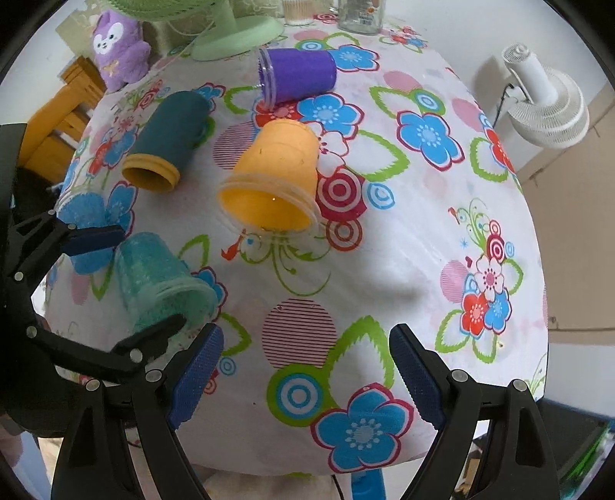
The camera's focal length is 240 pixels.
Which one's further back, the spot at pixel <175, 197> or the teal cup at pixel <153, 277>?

The spot at pixel <175, 197>.

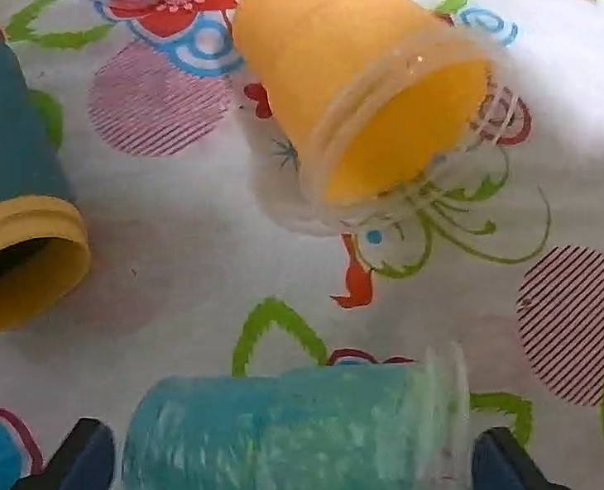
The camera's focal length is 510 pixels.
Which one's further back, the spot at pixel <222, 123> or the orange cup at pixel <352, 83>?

The spot at pixel <222, 123>.

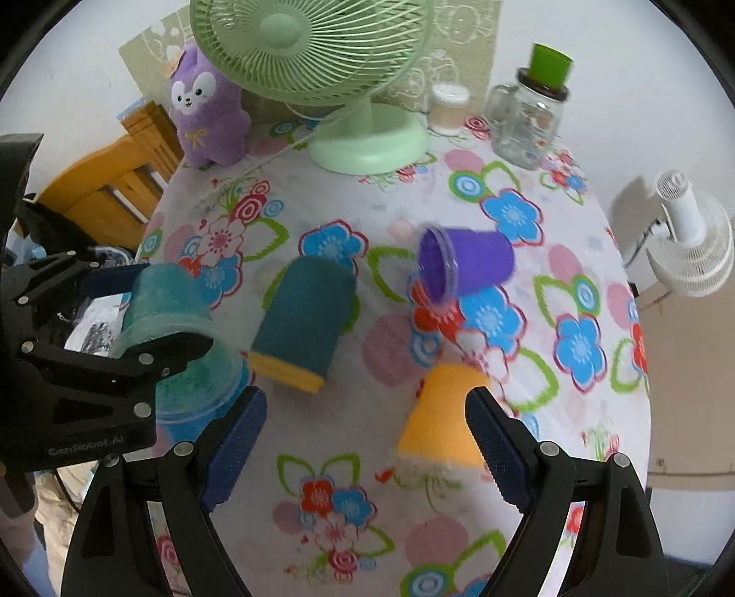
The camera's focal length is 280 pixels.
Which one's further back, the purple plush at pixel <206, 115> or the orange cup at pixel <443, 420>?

The purple plush.

